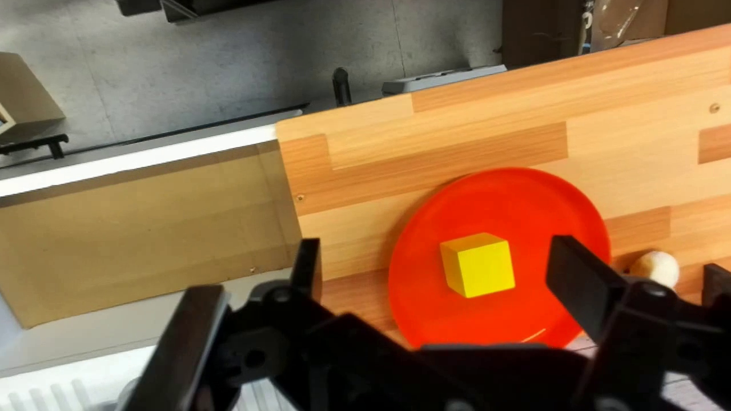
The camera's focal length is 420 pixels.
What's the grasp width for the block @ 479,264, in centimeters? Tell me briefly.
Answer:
The block @ 479,264 is roughly 5.7 centimeters across.
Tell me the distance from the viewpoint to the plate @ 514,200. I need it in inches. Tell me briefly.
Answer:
From the viewpoint of this photo, the plate @ 514,200 is 14.1 inches away.
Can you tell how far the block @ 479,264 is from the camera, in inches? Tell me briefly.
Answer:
The block @ 479,264 appears at a camera distance of 13.5 inches.
